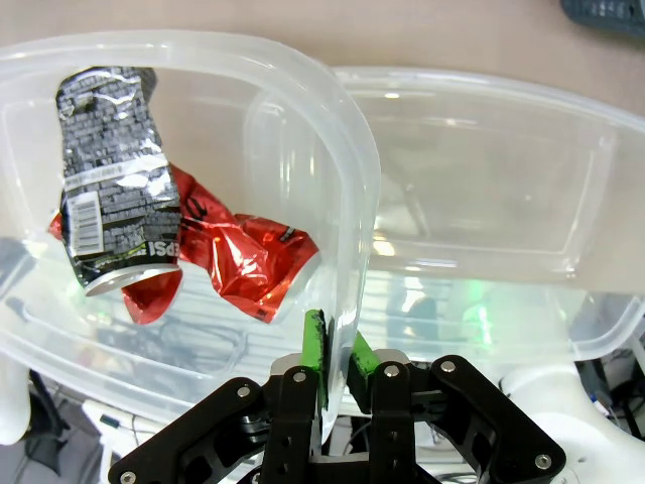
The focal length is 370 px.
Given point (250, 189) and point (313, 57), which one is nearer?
point (313, 57)

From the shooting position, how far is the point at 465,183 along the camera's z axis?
0.975ft

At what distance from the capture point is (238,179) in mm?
311

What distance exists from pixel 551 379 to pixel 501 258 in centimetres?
17.5

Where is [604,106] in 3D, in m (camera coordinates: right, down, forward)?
(0.246, -0.125, 0.235)

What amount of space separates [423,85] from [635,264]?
12.51 inches

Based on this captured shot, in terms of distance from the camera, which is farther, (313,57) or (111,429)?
(111,429)

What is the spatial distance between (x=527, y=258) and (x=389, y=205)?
0.504 feet

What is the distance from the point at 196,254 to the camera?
0.606 ft

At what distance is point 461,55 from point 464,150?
7.9 centimetres

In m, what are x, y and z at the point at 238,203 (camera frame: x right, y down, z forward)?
(-0.076, -0.042, 0.323)

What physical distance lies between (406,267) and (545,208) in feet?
0.486

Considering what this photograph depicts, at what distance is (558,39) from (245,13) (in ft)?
0.828

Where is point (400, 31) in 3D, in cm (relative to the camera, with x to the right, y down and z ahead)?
(5.8, -16.4, 23.8)

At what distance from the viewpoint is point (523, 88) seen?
0.244 m

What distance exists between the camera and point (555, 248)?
0.316m

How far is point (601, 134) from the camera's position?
0.815 feet

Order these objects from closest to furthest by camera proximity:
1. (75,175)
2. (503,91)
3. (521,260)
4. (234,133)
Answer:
(75,175) < (503,91) < (234,133) < (521,260)

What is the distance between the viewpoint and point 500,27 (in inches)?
8.73

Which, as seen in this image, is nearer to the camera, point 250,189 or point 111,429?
point 250,189

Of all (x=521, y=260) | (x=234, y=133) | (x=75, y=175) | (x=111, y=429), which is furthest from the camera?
(x=111, y=429)

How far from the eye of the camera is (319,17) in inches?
9.44

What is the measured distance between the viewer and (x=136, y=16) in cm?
24.6
